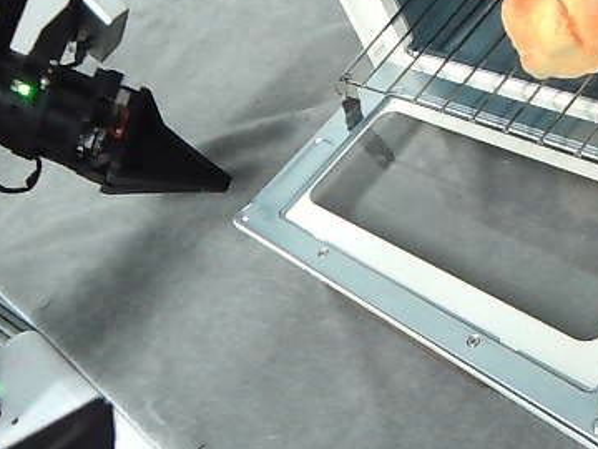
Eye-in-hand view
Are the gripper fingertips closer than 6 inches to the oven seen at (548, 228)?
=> no
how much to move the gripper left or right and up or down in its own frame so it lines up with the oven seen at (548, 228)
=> right by 4.3 inches, down by 3.4 inches
